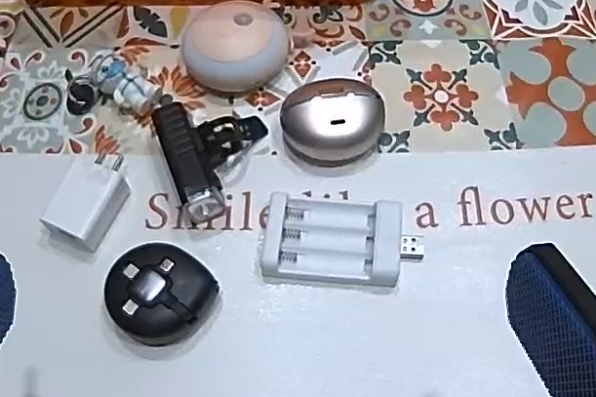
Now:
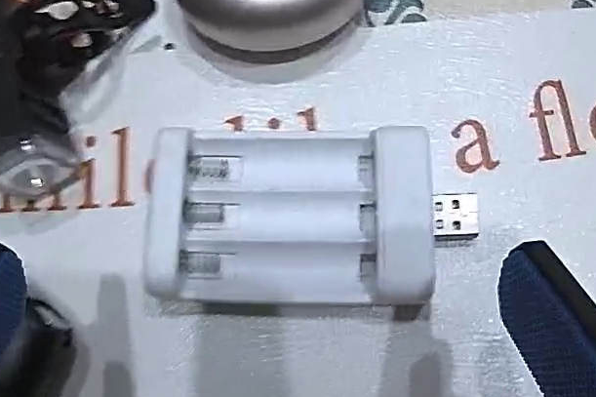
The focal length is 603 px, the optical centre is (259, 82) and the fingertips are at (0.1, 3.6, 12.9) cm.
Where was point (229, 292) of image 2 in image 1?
[300, 270]
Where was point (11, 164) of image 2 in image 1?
[195, 202]
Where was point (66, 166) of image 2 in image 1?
[220, 207]
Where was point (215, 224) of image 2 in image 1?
[296, 240]
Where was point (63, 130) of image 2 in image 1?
[219, 189]
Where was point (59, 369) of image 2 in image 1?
[211, 302]
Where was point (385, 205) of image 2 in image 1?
[378, 237]
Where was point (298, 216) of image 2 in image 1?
[336, 239]
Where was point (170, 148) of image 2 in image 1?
[278, 202]
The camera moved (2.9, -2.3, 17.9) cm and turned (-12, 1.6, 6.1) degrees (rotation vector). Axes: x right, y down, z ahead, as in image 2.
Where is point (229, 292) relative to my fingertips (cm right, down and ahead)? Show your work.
In image 1: (300, 270)
Lens distortion: small
With the camera's turn undone = (300, 270) rotated by (12, -1.6, -6.1) degrees = (294, 134)
Parallax in y = 134 - 292 = -158 px
Pixels from centre = 134 - 82 = 52 px
Depth = (focal length × move down - pixels from centre × move ahead) / parallax = (603 × (-2.3) - 52 × 17.9) / (-158) = (-1386.9 - 930.8) / (-158) = -2317.7 / (-158) = 14.7 cm
Right of the camera ≈ -0.8 cm
Down from the camera ≈ 5.4 cm
From the fingertips = (right, down, depth) - fingertips = (-0.8, 5.4, 14.7) - (0.1, 3.6, 12.9) = (-0.9, 1.8, 1.8) cm
Between the fingers? no
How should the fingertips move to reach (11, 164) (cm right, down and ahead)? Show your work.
In image 1: (195, 202)
Lens distortion: too large to triangulate
Estimated depth ≈ 15.4 cm
Right of the camera ≈ -6.8 cm
Down from the camera ≈ 2.3 cm
From the fingertips = (right, down, depth) - fingertips = (-6.8, 2.3, 15.4) - (0.1, 3.6, 12.9) = (-6.9, -1.3, 2.5) cm
Between the fingers? no
